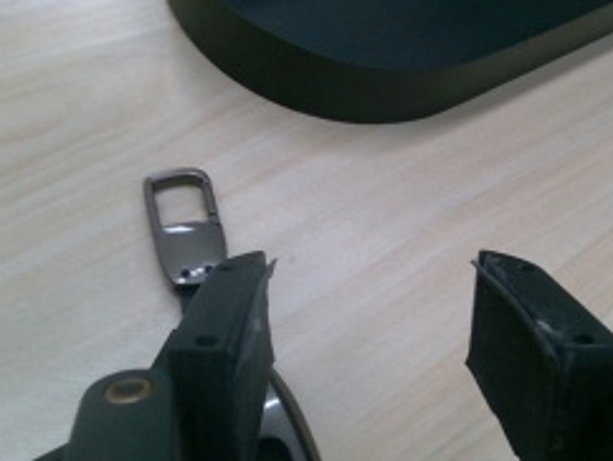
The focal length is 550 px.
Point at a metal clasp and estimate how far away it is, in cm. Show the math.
Position in the image: (191, 241)
Edge pixels: (152, 235), (219, 219)
Size in the image = √((219 − 152)² + (235 − 219)²) = 69 px
True size ≈ 2.1 cm
Distance from the camera = focal length × true size ÷ size in the image = 550 × 2.1 ÷ 69 = 16.7 cm
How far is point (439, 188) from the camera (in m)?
0.202
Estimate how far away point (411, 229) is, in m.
0.192
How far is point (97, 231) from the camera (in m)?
0.168
